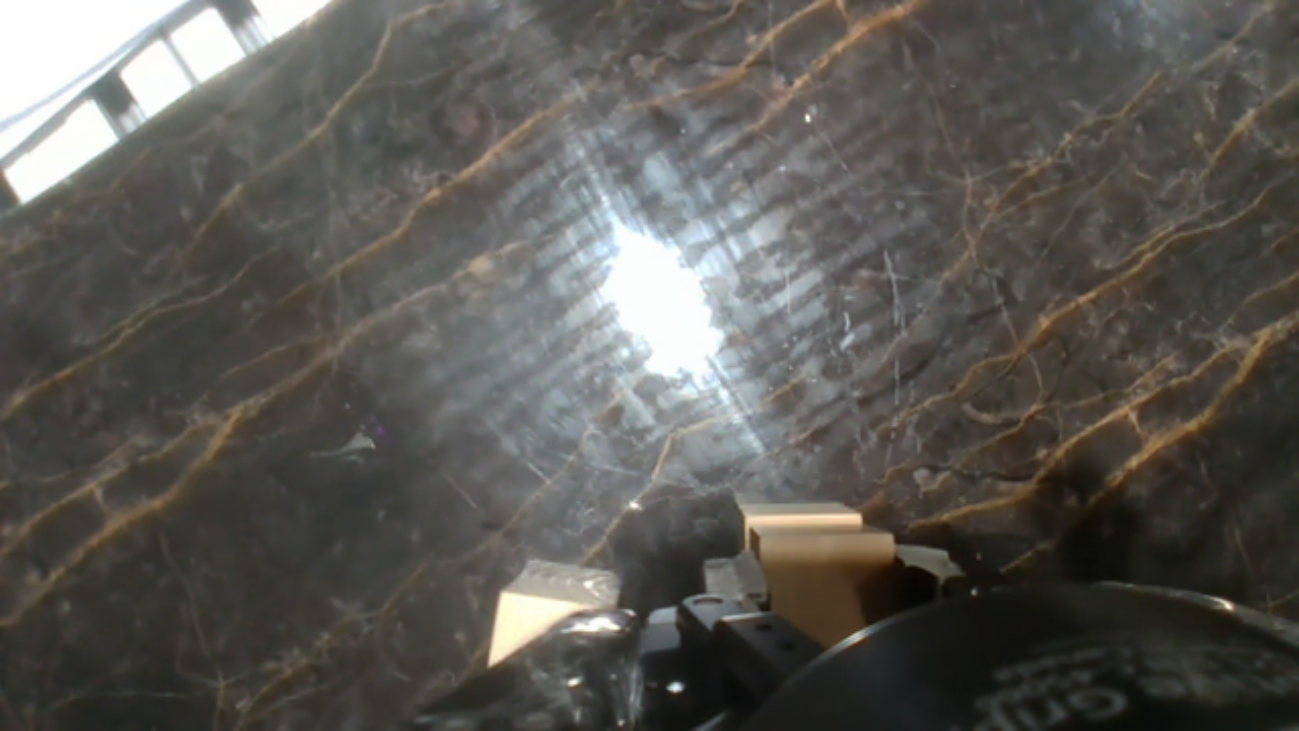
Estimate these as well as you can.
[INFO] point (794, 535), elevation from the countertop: 61 mm
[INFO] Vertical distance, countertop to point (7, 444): 0 mm
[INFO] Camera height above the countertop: 266 mm
